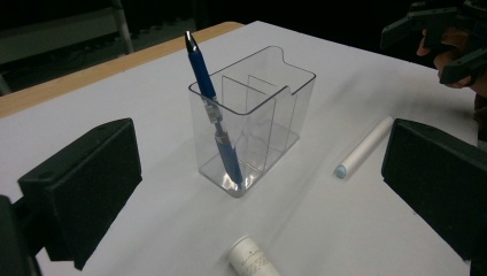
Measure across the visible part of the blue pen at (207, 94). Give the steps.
True span ≈ 14.6 cm
Edges: (187, 31), (239, 188)
Span in pixels = √((239 - 187)² + (188 - 31)²) = 165 px
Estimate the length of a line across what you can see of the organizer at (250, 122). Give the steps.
True span ≈ 14.6 cm
Edges: (198, 161), (288, 65)
Span in pixels = √((288 - 198)² + (161 - 65)²) = 132 px
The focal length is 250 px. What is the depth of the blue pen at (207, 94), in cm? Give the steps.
Distance from the camera = focal length × true span / span in pixels = 250 × 14.6 / 165 = 22.1 cm
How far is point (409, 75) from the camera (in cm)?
46.0
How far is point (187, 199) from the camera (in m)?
0.245
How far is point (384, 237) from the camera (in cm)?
22.3
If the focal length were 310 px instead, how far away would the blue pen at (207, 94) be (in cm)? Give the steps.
Distance from the camera = focal length × true span / span in pixels = 310 × 14.6 / 165 = 27.4 cm
